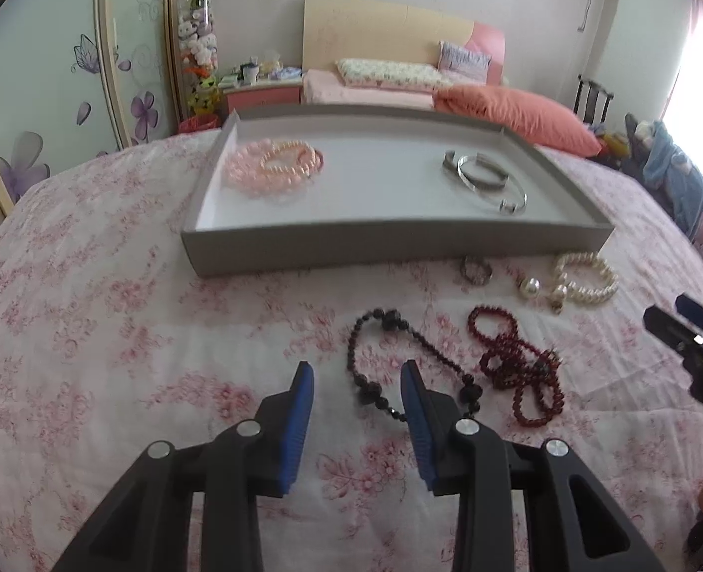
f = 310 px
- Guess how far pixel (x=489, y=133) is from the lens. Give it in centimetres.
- 32.3 centimetres
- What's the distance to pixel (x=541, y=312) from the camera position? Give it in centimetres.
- 16.7 centimetres
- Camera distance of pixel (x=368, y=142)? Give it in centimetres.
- 28.9 centimetres
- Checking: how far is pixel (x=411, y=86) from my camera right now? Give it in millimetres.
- 1456 millimetres
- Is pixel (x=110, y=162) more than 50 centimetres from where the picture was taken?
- no
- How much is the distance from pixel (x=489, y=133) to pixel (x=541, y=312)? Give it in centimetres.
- 26.6 centimetres
